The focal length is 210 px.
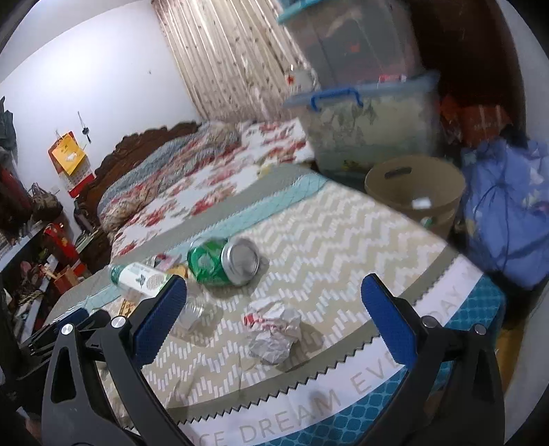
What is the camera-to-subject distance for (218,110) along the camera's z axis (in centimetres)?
201.1

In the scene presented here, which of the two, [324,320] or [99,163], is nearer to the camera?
[324,320]

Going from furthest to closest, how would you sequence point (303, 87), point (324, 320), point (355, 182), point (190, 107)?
point (190, 107), point (355, 182), point (303, 87), point (324, 320)

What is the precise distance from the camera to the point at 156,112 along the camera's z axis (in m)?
2.01

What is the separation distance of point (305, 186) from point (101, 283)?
624 mm

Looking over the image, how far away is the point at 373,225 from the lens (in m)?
0.29

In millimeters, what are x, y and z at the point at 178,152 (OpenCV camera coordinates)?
(-942, -689, 1883)

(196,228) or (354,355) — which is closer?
(354,355)

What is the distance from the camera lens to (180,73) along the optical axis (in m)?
2.00

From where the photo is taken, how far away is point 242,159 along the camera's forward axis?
122.6 cm

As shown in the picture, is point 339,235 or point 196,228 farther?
point 196,228

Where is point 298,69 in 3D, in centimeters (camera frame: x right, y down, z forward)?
(7.4, -46.9, 53.2)

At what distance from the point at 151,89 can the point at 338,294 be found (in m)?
2.82

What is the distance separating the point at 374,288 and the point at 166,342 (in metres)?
0.28

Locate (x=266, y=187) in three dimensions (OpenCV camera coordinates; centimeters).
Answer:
(-2.2, -9.1, 55.2)

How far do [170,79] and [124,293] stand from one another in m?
2.77

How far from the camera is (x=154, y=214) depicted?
3.450 feet

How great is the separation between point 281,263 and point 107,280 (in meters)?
0.51

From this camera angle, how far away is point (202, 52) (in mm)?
1543

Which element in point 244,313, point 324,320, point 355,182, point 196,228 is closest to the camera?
point 324,320

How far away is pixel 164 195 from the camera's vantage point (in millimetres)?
1346

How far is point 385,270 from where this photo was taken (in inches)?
8.68

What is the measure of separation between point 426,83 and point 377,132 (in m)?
0.20
